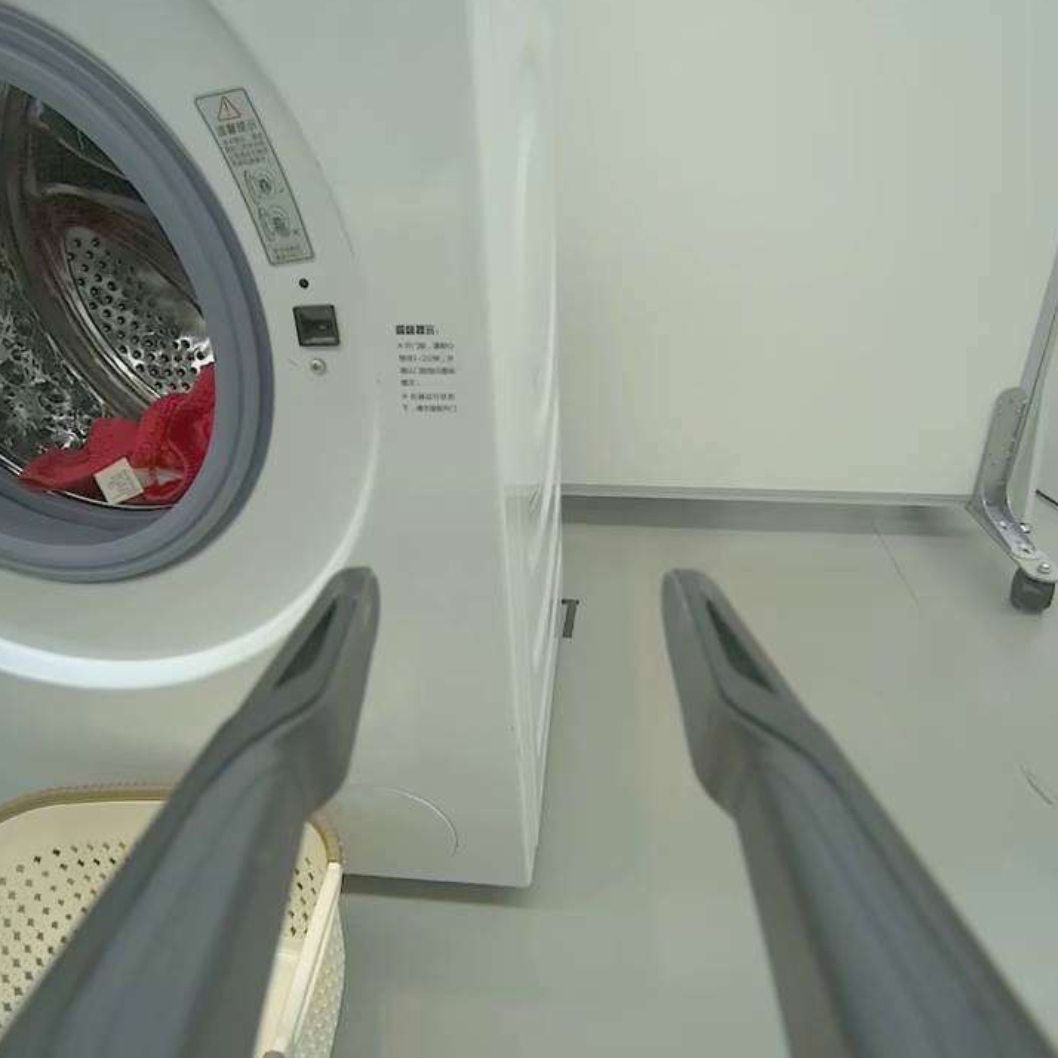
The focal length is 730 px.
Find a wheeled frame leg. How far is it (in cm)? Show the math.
Pixel: (1035, 578)
Edges: (991, 416), (1029, 610)
Size in the image = √((1029 − 991)² + (610 − 416)²) = 198 px
Physical size ≈ 24.1 cm
Distance = focal length × physical size ÷ size in the image = 730 × 24.1 ÷ 198 = 88.9 cm
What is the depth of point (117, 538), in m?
0.45
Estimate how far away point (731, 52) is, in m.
0.73
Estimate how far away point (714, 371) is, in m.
0.92
